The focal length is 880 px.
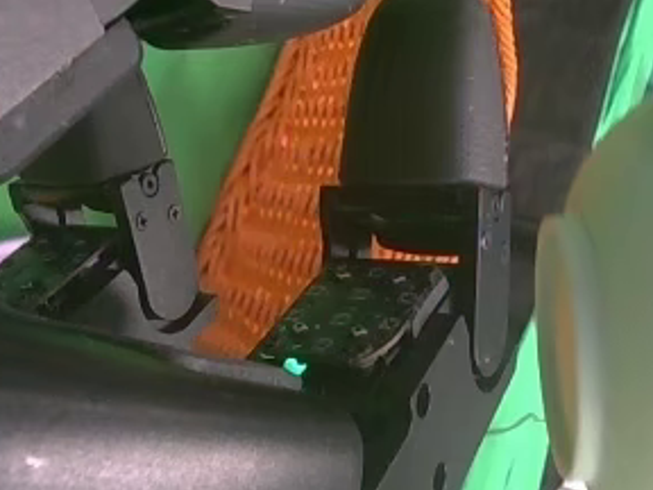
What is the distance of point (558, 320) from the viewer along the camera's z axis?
27.1 cm

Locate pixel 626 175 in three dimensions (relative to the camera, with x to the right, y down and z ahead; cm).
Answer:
(8.4, -1.9, 24.2)

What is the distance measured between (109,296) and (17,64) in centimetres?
6.6

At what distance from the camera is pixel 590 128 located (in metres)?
1.00

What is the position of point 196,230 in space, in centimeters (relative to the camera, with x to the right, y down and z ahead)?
(-5.6, -0.7, 38.5)

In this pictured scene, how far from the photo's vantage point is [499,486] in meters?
0.94

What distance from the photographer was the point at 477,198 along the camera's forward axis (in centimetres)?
12.7

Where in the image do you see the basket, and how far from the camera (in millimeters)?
(323, 123), 380 millimeters

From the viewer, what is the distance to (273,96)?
16.10 inches

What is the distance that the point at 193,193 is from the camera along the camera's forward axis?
0.37m

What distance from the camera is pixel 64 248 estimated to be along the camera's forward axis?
142 millimetres

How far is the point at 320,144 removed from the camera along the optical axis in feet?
1.24

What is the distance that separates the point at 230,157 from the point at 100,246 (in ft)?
0.85
